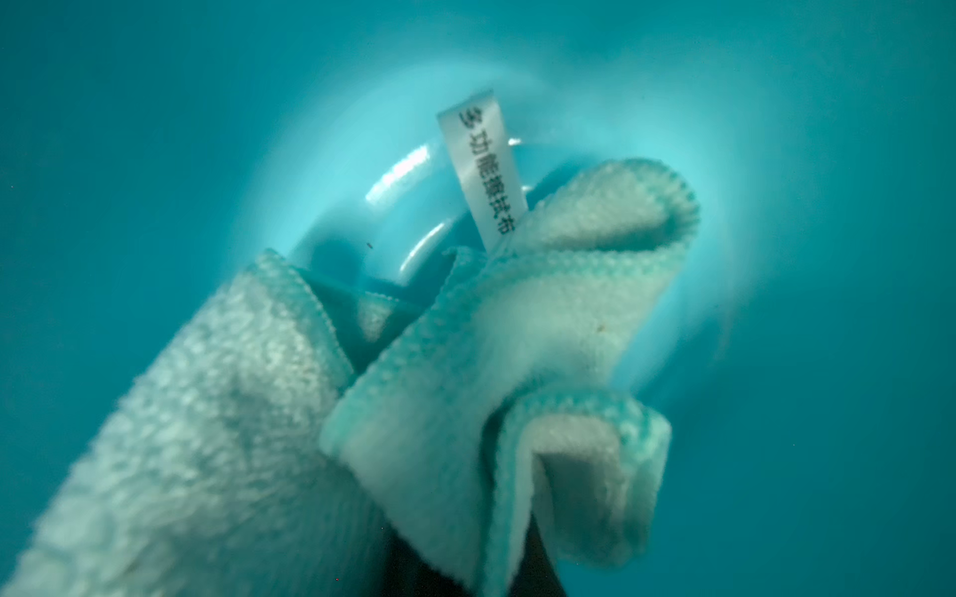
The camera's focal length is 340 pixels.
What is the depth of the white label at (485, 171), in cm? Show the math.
Physical size ≈ 1.5 cm
Edge pixels: (459, 181), (514, 162)
Size in the image = √((514 - 459)² + (181 - 162)²) = 58 px
Distance = focal length × physical size / size in the image = 340 × 1.5 / 58 = 8.8 cm
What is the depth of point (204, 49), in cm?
6.6
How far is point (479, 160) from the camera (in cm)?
8.8
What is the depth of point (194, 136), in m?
0.074
